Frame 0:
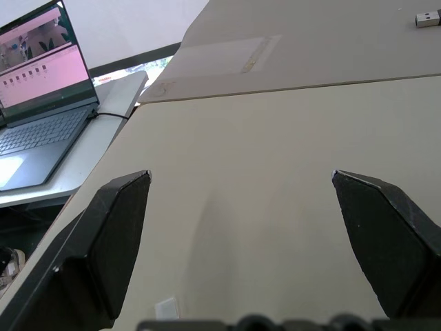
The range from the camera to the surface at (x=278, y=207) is 14.3 cm.
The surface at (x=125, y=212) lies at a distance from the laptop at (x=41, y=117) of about 81.1 cm.
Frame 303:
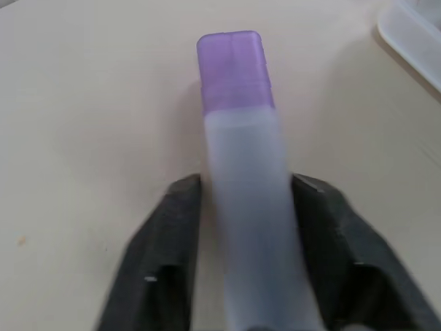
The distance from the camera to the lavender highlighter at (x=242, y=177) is 9.2 cm.
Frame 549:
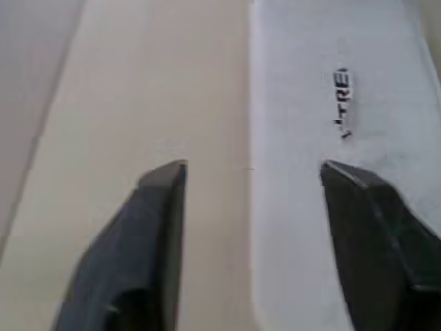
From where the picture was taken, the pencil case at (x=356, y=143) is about 18.6 cm away.
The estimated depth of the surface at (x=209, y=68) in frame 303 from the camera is 10.4 cm.
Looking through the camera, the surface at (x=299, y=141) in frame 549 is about 19.4 cm away.
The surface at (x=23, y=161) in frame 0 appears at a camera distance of 57.5 cm.
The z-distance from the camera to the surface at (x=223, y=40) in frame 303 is 10.6 cm.
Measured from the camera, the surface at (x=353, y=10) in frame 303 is 14.6 cm away.
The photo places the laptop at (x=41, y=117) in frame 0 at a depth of 73.2 cm.
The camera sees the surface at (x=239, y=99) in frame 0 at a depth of 24.3 cm.
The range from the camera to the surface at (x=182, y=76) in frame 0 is 31.7 cm.
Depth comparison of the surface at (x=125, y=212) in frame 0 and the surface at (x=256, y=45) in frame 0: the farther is the surface at (x=256, y=45) in frame 0.
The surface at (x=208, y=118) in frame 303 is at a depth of 10.2 cm.
